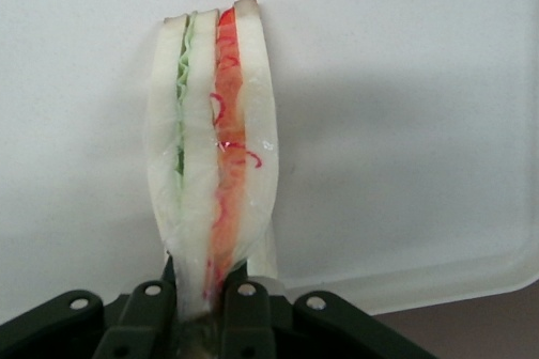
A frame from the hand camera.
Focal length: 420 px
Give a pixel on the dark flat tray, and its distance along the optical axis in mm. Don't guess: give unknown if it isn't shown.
unknown

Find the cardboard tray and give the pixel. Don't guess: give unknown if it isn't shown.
unknown

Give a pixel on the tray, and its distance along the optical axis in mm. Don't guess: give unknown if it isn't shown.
column 412, row 25, 212mm

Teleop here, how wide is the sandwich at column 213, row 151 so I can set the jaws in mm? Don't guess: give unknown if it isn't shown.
47mm

